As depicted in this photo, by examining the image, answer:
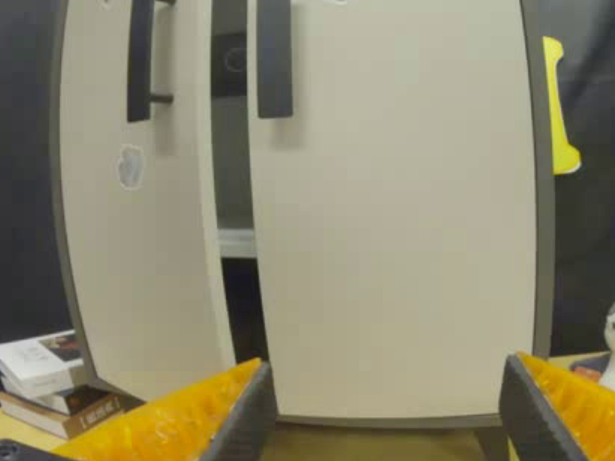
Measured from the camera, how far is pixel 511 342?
396 millimetres

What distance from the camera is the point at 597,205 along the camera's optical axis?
82.5 centimetres

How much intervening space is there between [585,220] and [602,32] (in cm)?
43.5

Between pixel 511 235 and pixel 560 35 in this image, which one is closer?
pixel 511 235

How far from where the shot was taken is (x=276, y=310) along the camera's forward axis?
0.450 metres

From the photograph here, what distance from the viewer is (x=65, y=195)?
0.514 m

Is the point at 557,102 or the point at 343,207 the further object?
the point at 557,102

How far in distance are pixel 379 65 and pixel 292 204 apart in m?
0.158

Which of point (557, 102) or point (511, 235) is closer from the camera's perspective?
point (511, 235)

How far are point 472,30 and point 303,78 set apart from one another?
0.510 feet

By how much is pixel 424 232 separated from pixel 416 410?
0.203 meters

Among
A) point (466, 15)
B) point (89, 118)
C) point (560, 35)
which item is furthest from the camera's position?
point (560, 35)

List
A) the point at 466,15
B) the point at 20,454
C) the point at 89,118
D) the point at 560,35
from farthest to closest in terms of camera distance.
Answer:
the point at 560,35
the point at 89,118
the point at 466,15
the point at 20,454

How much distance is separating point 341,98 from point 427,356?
0.904ft

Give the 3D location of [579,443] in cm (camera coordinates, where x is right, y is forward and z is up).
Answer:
(6.0, 8.9, -5.9)

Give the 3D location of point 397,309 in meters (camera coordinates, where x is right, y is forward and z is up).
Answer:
(0.079, 0.418, -0.081)

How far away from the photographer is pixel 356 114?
0.394m

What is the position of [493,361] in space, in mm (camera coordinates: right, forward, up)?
(165, 403, -141)

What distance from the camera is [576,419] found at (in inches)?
3.91

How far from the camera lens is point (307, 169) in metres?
0.415

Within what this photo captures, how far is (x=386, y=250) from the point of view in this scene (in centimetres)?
41.0

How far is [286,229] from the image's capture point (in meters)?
0.431

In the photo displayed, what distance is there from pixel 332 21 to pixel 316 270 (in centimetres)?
25.2
